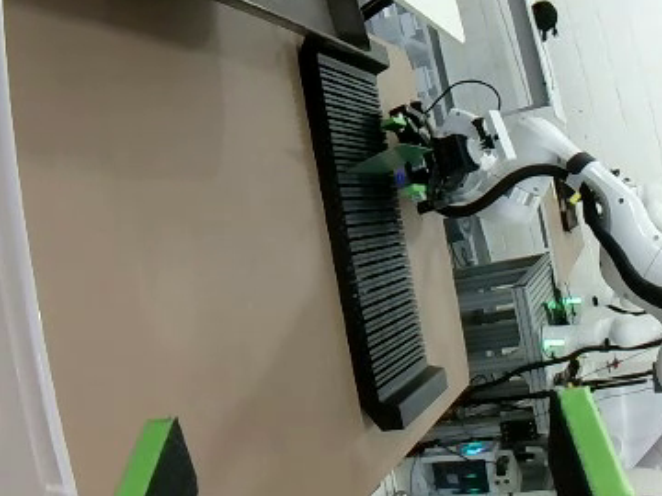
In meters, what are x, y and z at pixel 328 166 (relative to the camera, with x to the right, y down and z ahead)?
(-0.003, -0.093, 0.751)

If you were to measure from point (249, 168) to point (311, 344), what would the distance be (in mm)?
191

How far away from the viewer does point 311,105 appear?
2.477ft

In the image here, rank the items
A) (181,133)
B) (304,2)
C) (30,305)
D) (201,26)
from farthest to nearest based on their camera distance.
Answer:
(304,2) → (201,26) → (181,133) → (30,305)

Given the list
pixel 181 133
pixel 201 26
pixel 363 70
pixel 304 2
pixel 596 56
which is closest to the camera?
pixel 181 133

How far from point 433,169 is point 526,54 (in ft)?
9.480

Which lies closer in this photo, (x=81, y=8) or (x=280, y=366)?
(x=81, y=8)

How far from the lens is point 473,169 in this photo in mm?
926

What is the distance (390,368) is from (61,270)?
0.470m

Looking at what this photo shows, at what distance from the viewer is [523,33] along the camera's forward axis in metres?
3.493

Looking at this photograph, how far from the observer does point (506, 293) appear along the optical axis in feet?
8.614

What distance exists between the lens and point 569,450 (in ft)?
0.414

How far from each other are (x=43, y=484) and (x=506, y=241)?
3.286 metres

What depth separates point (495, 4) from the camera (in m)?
3.614

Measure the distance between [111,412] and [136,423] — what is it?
0.027 meters

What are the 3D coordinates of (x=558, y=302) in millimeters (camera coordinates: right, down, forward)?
(989, 241, 2789)

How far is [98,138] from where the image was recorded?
454 mm

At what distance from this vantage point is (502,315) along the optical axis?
265.0 centimetres

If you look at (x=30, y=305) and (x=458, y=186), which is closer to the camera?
(x=30, y=305)

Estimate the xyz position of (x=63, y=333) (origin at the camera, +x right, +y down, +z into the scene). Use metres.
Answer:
(-0.170, 0.055, 0.399)

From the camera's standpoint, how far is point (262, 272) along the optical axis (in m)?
0.616

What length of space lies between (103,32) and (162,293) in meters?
0.205

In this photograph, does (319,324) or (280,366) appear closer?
(280,366)
